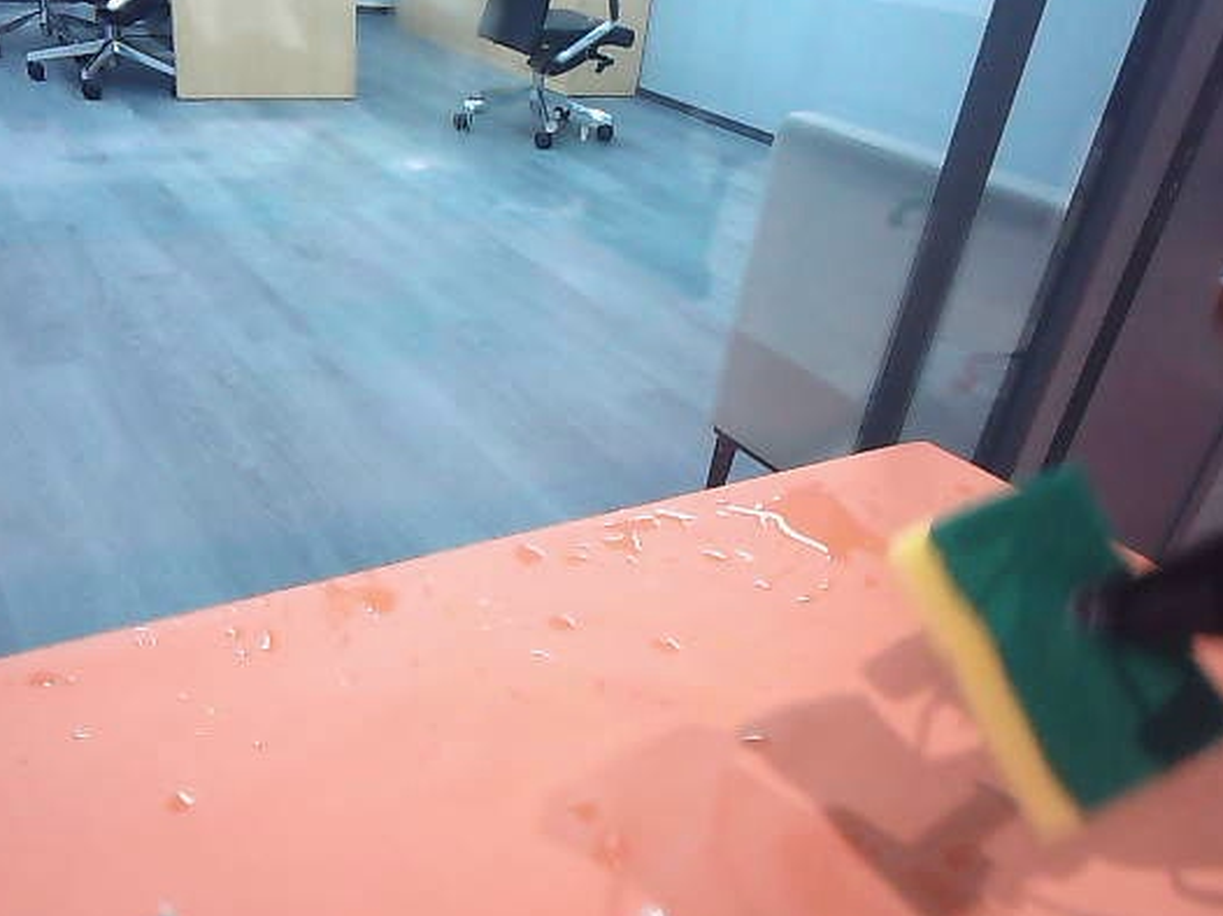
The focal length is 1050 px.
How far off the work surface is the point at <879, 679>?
0.0 cm
